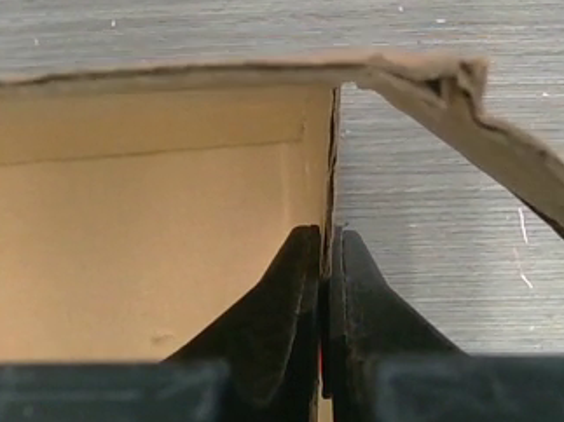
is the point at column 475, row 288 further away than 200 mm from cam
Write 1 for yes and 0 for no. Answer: 1
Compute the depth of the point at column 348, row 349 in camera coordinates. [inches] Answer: ~3.3 in.
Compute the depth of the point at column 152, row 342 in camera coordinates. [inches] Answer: ~13.4 in.
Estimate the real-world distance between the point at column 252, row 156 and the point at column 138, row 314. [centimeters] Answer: ~9.4 cm.
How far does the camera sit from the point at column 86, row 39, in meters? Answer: ~0.366 m.
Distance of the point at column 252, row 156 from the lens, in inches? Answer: ~13.5 in.
